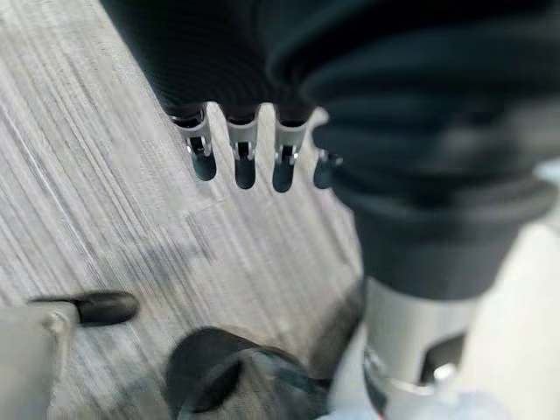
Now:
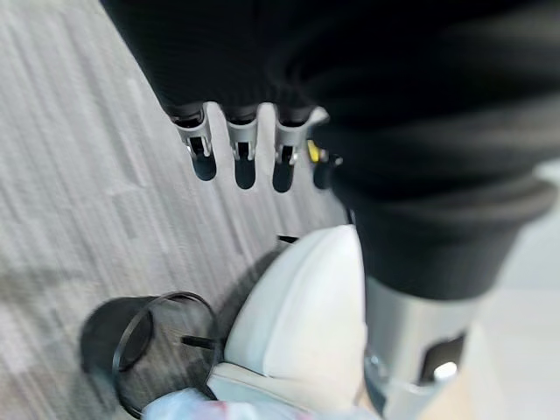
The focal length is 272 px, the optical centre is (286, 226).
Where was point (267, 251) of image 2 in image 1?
hidden
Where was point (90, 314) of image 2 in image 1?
[174, 348]
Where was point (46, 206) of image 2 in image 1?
[122, 237]
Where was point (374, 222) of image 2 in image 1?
on the gripper
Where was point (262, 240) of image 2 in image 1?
hidden
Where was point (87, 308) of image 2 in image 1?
[171, 340]
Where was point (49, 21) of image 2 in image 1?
[104, 36]
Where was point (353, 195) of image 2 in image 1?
on the gripper
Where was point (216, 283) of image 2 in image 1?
[314, 303]
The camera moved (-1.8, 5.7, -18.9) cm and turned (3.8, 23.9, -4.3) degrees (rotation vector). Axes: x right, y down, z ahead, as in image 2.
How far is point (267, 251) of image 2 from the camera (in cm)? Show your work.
Same point in image 1: hidden, so can't triangulate
Depth ≈ 101.9 cm
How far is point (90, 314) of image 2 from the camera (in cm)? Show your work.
Same point in image 1: (174, 348)
Lens distortion: small
With the camera's turn undone = (174, 348) rotated by (-3.8, -23.9, 4.3) degrees = (-23, 402)
Disparity in x = -23 - 90 = -113 px
Pixels from centre = -23 - 286 = -309 px
Depth = (focal length * move right - pixels from centre * move ahead) / disparity = (272 * (-1.8) - (-309) * (-18.9)) / (-113) = (-489.6 - 5840.1) / (-113) = -6329.7 / (-113) = 56.0 cm
